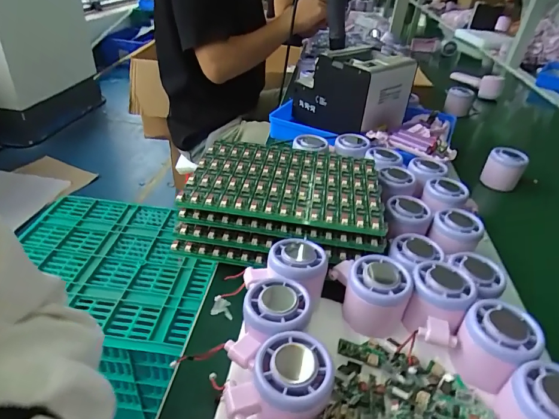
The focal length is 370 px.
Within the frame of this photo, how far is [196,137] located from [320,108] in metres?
0.457

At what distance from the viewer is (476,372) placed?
0.999 feet

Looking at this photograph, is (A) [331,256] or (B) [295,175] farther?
(B) [295,175]

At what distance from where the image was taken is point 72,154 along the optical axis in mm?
2017

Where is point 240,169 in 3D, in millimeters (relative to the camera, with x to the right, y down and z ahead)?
(-47, -49, 451)

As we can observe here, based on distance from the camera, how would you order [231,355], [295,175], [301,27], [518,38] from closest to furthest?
[231,355]
[295,175]
[301,27]
[518,38]

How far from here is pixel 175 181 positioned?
1.748 metres

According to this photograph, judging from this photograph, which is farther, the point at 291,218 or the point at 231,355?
the point at 291,218

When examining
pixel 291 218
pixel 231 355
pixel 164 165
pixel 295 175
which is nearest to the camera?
pixel 231 355

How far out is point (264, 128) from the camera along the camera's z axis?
102.6 cm

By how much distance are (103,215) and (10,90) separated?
1.257 meters

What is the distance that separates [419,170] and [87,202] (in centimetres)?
89.1

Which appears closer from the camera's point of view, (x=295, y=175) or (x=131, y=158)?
(x=295, y=175)

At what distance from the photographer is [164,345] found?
2.337 feet

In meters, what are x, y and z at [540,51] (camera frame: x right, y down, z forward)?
(0.882, -0.533, 1.259)

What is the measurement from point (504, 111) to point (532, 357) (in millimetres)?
1338

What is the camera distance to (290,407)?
0.241 m

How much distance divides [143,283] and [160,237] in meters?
0.140

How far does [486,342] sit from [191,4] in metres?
0.841

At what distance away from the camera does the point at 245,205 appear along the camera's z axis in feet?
1.307

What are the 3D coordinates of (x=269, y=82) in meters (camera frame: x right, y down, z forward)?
(-0.035, -0.456, 1.335)

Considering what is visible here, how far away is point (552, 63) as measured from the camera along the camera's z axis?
123.0 cm

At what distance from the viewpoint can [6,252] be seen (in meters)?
0.265
